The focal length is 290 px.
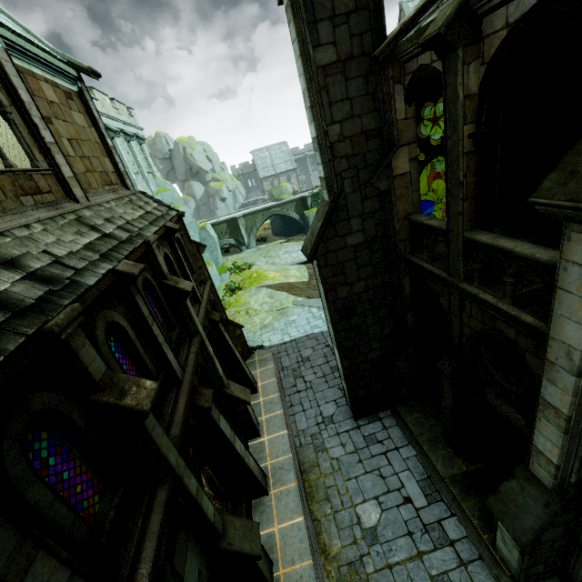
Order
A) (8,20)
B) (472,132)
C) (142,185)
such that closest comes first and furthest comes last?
(472,132) → (8,20) → (142,185)

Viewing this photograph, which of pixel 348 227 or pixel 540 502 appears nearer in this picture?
pixel 540 502

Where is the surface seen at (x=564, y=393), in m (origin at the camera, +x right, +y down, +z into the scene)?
(4.44, 1.66, 4.73)

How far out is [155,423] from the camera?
216 inches

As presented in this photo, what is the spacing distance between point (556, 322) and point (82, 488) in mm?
8526

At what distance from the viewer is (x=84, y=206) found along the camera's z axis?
312 inches

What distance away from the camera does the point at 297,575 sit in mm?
8102

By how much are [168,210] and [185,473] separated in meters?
10.5

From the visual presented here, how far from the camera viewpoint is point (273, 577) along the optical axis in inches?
320

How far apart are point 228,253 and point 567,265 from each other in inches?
1531

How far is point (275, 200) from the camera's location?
4009 cm

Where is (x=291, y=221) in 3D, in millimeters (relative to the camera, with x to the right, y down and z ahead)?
(62, -9473, 39625)

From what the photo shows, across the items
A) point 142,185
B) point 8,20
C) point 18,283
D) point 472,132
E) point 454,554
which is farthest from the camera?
point 142,185

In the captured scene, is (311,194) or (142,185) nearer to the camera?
(142,185)

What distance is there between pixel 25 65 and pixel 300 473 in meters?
15.1

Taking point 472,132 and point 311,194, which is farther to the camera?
point 311,194

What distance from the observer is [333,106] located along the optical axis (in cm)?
750

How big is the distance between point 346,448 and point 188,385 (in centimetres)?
700

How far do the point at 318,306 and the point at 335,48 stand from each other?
15991 mm

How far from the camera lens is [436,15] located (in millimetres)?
5613

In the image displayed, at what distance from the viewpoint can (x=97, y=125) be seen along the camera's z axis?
10766 millimetres

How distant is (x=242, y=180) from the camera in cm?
6969

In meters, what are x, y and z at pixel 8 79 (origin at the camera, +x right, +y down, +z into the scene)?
(-6.50, -4.87, 6.70)
